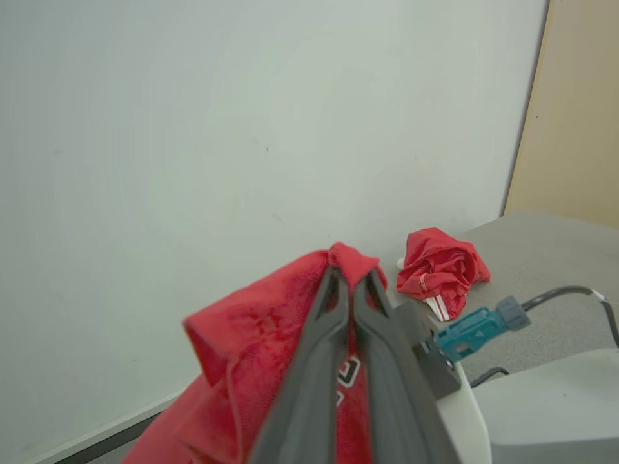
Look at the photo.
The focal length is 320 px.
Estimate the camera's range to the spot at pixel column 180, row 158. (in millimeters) 623 mm.
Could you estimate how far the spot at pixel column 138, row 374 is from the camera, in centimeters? 67.4 cm.
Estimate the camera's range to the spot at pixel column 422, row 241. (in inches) 23.4 in.
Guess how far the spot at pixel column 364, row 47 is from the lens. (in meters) 0.806 m.
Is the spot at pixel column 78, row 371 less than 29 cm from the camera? Nope.
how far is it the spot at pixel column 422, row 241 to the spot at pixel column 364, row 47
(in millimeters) 540 mm.
